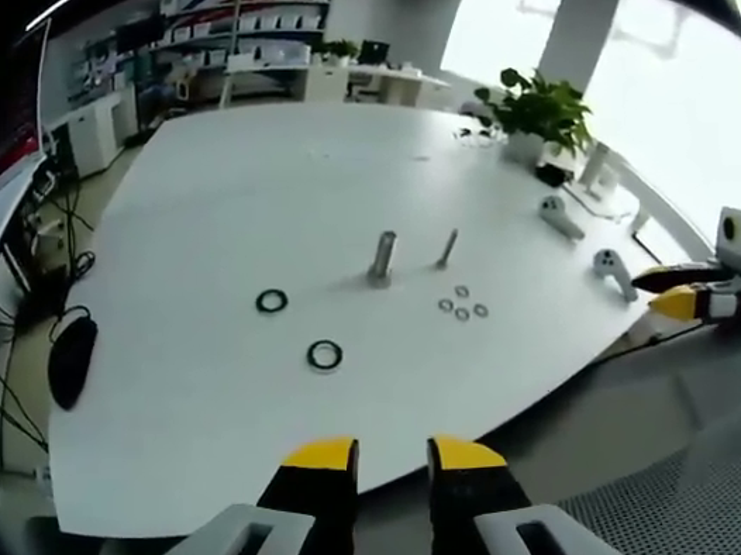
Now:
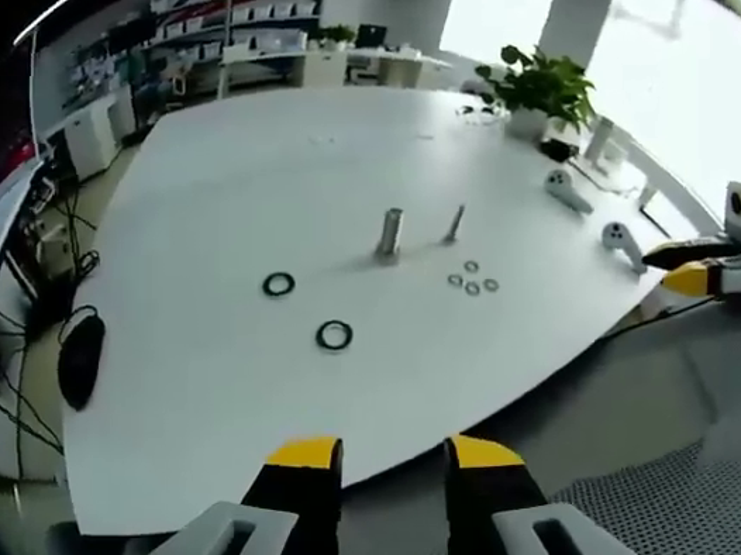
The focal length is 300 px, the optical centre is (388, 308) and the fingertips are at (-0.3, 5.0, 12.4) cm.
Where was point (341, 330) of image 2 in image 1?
[332, 351]
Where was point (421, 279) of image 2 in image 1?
[412, 303]
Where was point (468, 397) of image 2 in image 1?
[453, 417]
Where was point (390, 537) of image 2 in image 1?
[376, 554]
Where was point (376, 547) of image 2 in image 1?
out of view
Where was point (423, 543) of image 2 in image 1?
out of view
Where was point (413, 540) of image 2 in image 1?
out of view
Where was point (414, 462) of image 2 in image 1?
[402, 481]
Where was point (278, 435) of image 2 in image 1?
[271, 449]
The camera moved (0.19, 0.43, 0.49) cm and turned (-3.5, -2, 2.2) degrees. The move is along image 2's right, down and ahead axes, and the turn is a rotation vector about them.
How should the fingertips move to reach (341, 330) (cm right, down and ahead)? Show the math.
Same point in image 1: (332, 351)
Lens distortion: small
Without the rotation = (332, 351) rotated by (3.5, 2, -2.2) degrees = (344, 334)
Shift in y = 334 - 330 = 4 px, too small to triangulate
Depth by eye: about 28.6 cm
Right of the camera = (x - centre x) * depth / focal length = (341 - 388) * 28.6 / 300 = -4.5 cm
Down from the camera = (y - centre y) * depth / focal length = (330 - 308) * 28.6 / 300 = 2.1 cm
Offset = (right, down, depth) - fingertips = (-4.5, 2.1, 28.6) - (-0.3, 5.0, 12.4) = (-4.2, -2.9, 16.2) cm
Is that point where the fingertips would close? no
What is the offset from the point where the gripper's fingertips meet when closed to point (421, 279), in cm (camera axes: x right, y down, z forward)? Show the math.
Same point in image 1: (412, 303)
Lens distortion: small
Without the rotation = (412, 303) rotated by (3.5, 2, -2.2) degrees = (422, 283)
Shift in y = 283 - 279 = 4 px, too small to triangulate
Depth by eye: about 34.1 cm
Right of the camera = (x - centre x) * depth / focal length = (421 - 388) * 34.1 / 300 = 3.8 cm
Down from the camera = (y - centre y) * depth / focal length = (279 - 308) * 34.1 / 300 = -3.3 cm
Offset = (right, down, depth) - fingertips = (3.8, -3.3, 34.1) - (-0.3, 5.0, 12.4) = (4.1, -8.3, 21.7) cm
Is that point where the fingertips would close? no
